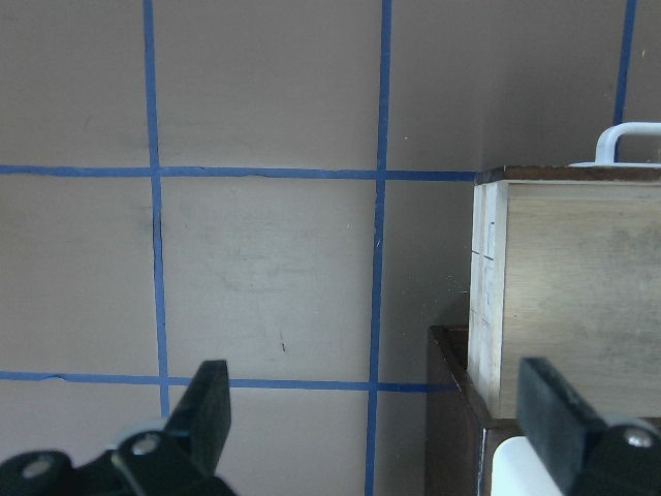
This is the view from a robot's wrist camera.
Question: does the spot at pixel 113,119 exceed 100 cm in distance from the camera
A. No
B. Yes
Answer: A

Question: does the spot at pixel 566,457 exceed 5 cm in distance from the camera
A. Yes
B. No
Answer: A

Question: does the spot at pixel 415,159 exceed 30 cm in distance from the camera
A. No
B. Yes
Answer: B

Question: does the spot at pixel 69,448 exceed 30 cm in distance from the camera
A. No
B. Yes
Answer: B

Question: does the spot at pixel 610,221 exceed 28 cm in distance from the camera
A. Yes
B. No
Answer: A

Question: does the spot at pixel 488,216 exceed 19 cm in distance from the camera
A. Yes
B. No
Answer: A

Question: depth of the spot at pixel 529,241
A. 39.4 cm
B. 26.2 cm
Answer: A

